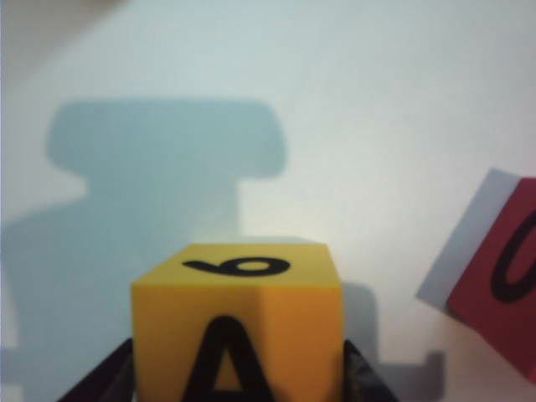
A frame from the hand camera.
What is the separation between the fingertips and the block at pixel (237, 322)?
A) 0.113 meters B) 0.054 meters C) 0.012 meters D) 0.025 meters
C)

